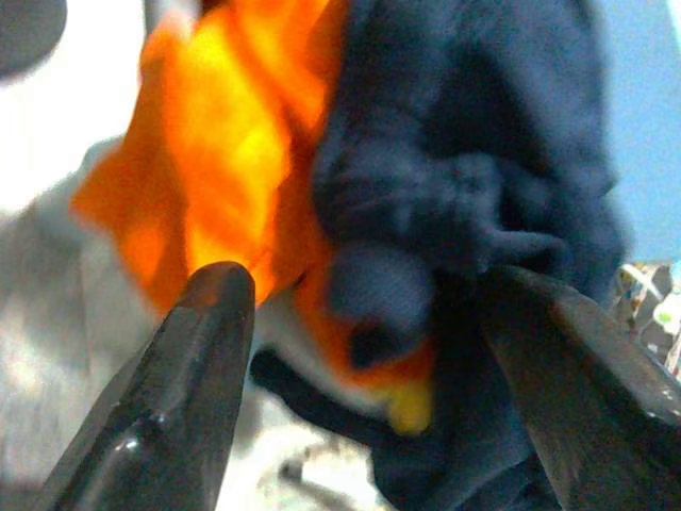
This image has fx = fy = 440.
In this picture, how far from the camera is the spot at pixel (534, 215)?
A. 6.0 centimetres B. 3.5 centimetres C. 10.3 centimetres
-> C
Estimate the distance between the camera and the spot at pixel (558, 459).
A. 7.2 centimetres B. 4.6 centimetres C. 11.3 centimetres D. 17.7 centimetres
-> A
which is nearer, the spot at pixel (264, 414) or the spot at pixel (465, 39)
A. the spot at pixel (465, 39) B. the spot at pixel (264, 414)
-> A
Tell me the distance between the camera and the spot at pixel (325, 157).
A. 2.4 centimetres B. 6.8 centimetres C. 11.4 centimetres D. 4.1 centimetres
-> C
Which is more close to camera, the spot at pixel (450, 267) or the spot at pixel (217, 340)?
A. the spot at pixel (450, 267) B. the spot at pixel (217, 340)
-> B
